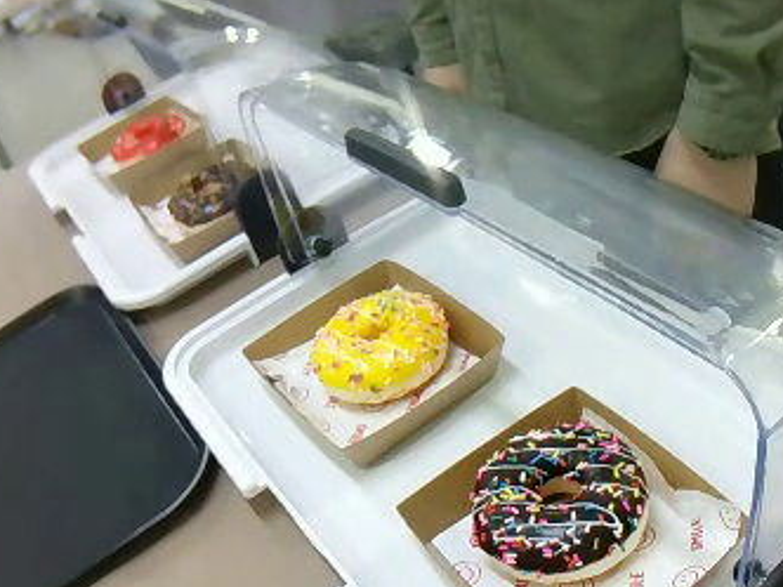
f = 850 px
Relative position in the image: is the black tray located at (43,453) right or left of the brown cardboard liner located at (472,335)?
[A] left [B] right
Answer: A
With respect to the black tray located at (43,453), is the yellow donut located at (385,343) on the right or the left as seen in the photo?
[A] left [B] right
Answer: B
Image-space vertical direction needed to move the yellow donut located at (385,343) onto the black tray located at (43,453): up or down?
[A] down [B] up
Answer: A
Against the sprinkled dark donut located at (574,536), is the black tray located at (43,453) positioned right or left in this shot?
[A] right [B] left
Answer: B
To reach the brown cardboard liner in this image, which way should the sprinkled dark donut located at (574,536) go vertically?
[A] up [B] down
Answer: A
Assess: is the sprinkled dark donut located at (574,536) too wide for a finger spread of 5.9 cm?
[A] No [B] Yes
Answer: B
